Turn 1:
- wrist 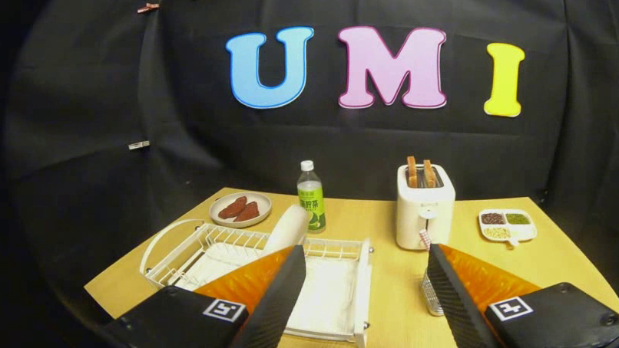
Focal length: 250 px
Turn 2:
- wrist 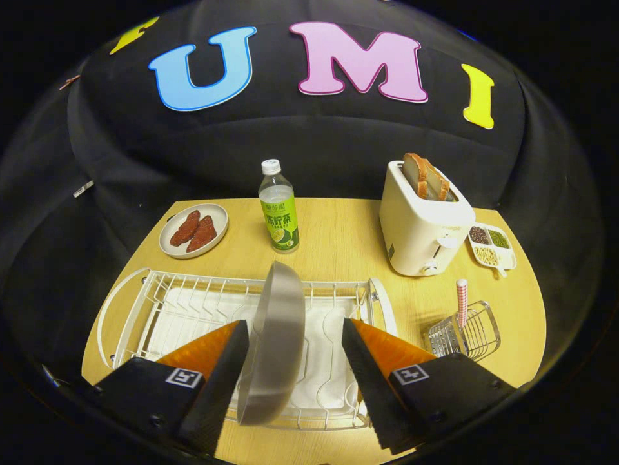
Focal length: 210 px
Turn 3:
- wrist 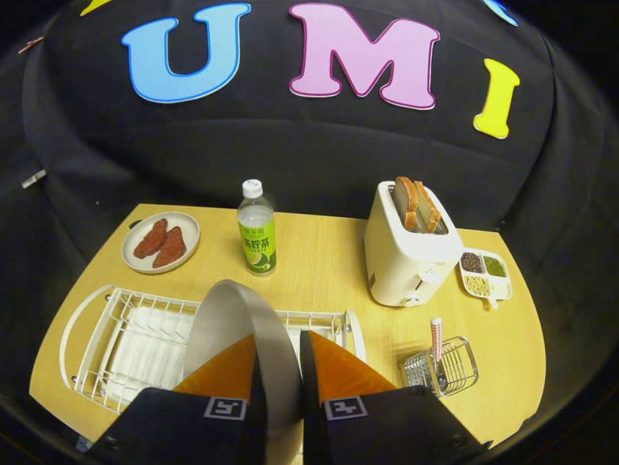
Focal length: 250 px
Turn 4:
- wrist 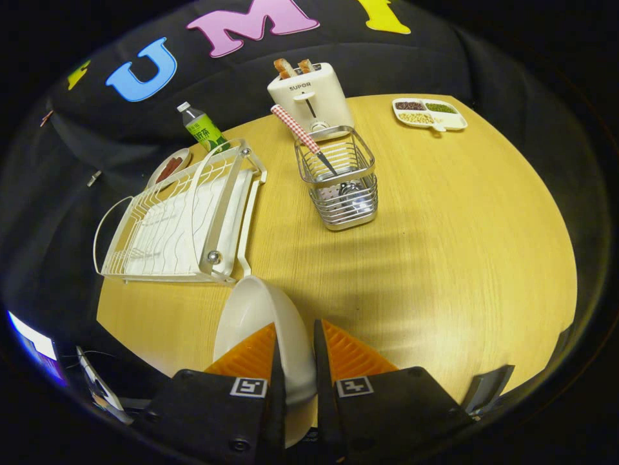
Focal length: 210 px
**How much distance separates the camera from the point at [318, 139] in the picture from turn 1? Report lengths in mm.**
About 826 mm.

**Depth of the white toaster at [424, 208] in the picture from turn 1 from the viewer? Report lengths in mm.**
About 455 mm.

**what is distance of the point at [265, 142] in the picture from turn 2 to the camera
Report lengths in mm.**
About 515 mm.

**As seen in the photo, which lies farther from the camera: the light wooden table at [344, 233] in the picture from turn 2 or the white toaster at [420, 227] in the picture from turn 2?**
The light wooden table.

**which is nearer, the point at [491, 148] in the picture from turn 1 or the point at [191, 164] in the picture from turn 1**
The point at [491, 148] in the picture from turn 1.

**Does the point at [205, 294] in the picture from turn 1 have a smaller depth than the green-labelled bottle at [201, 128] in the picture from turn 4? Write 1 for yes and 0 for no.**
1

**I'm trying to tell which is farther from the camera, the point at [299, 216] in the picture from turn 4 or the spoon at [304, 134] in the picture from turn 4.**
The point at [299, 216] in the picture from turn 4.

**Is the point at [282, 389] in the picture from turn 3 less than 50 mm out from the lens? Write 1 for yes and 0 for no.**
0

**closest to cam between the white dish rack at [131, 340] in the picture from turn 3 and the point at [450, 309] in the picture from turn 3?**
The white dish rack at [131, 340] in the picture from turn 3.

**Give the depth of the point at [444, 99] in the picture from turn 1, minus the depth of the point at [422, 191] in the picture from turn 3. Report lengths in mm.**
268 mm.

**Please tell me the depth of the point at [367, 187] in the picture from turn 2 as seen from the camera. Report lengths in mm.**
About 622 mm.

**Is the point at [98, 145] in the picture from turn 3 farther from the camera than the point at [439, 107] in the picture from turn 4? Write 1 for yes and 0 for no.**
1

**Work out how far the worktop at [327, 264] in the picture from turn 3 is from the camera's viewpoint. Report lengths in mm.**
About 501 mm.

